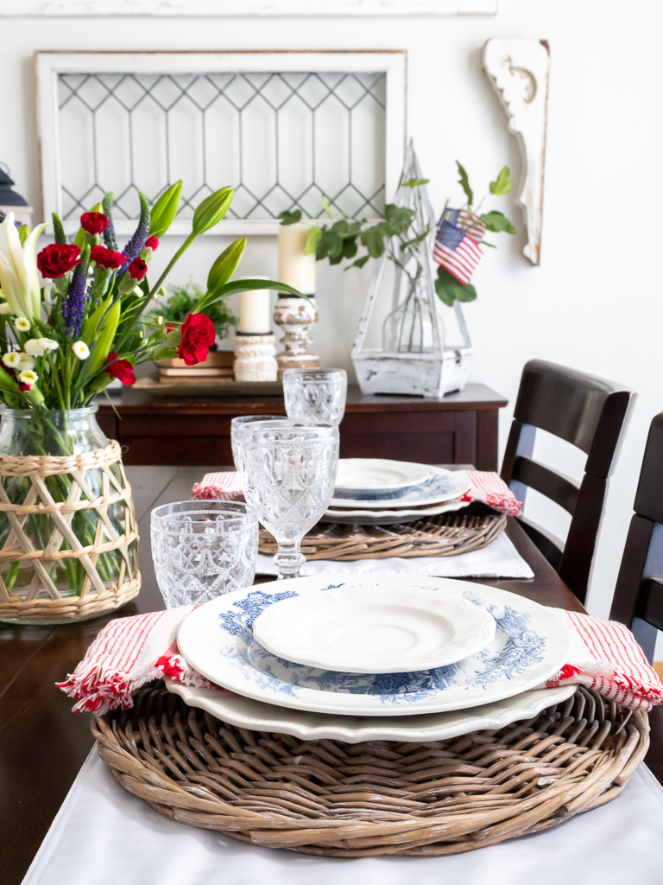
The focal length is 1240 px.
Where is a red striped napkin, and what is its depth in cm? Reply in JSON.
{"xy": [477, 488], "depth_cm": 143.7}
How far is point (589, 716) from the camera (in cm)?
82.4
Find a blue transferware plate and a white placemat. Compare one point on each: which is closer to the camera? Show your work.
Blue transferware plate: pixel (374, 694), depth ≈ 82.0 cm
White placemat: pixel (431, 566), depth ≈ 122.3 cm
Compare the depths: 82.0 < 122.3
Closer: blue transferware plate
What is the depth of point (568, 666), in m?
0.831
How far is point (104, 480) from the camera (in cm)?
112.1
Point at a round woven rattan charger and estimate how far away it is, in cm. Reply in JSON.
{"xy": [371, 776], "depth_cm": 75.8}
